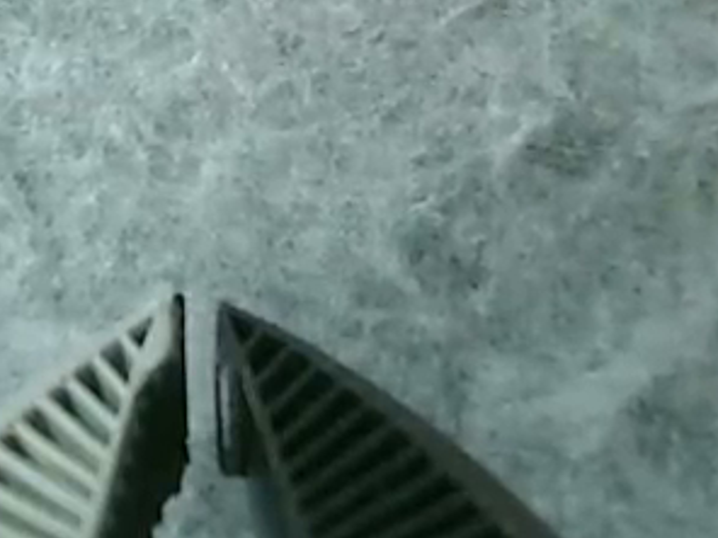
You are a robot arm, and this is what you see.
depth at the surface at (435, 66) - 0.18 meters
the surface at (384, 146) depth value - 0.18 meters
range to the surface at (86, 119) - 0.18 meters
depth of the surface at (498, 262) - 0.17 meters
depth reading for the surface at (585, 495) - 0.16 meters
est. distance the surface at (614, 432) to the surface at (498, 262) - 0.03 meters
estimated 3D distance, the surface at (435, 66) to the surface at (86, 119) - 0.06 meters
